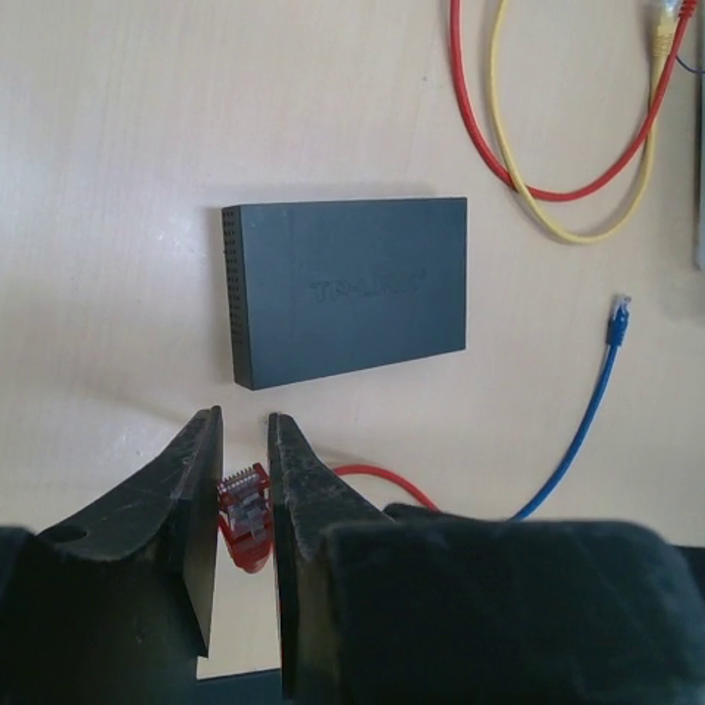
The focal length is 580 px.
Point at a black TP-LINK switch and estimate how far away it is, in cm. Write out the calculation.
Pixel: (341, 285)
Opposite edges: (344, 201), (350, 370)
Size in the image = sqrt((350 - 344)^2 + (370 - 201)^2) = 169 px
Real size: about 9.6 cm
Depth = focal length * real size / size in the image = 580 * 9.6 / 169 = 32.9 cm
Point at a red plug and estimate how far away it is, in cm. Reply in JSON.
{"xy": [246, 525], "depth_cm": 14.8}
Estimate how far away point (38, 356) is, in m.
0.28
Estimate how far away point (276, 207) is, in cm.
30.0
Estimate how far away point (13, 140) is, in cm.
26.1
